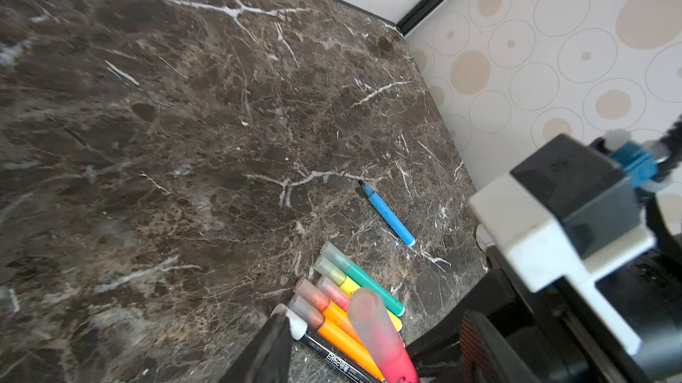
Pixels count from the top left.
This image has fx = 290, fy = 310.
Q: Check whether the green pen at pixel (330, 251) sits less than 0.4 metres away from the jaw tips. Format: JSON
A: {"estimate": true}
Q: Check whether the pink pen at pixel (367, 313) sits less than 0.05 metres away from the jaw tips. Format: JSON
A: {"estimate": true}
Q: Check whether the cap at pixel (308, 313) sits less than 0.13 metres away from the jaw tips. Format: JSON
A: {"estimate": false}
